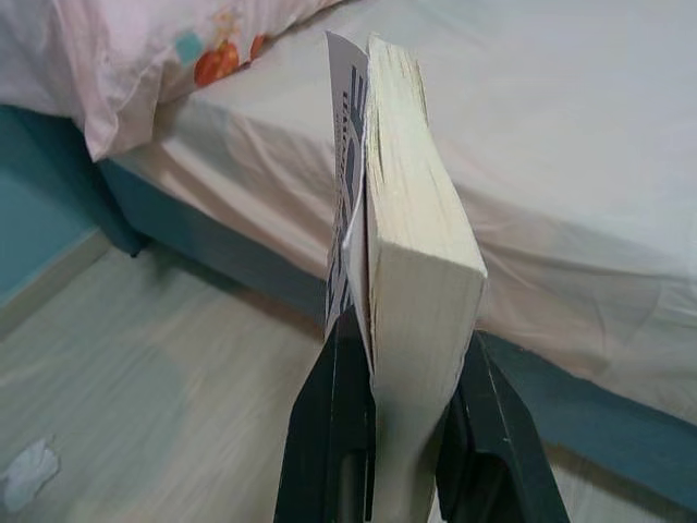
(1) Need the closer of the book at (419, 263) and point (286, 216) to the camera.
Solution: Going with the book at (419, 263).
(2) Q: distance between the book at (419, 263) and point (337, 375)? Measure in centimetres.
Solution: Straight line: 2.4 cm.
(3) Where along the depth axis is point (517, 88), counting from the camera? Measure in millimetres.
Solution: 549 mm, roughly.
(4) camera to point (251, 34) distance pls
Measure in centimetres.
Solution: Looks like 55.5 cm.
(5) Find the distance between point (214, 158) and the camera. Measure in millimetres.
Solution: Depth: 550 mm.
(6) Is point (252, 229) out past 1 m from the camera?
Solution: no
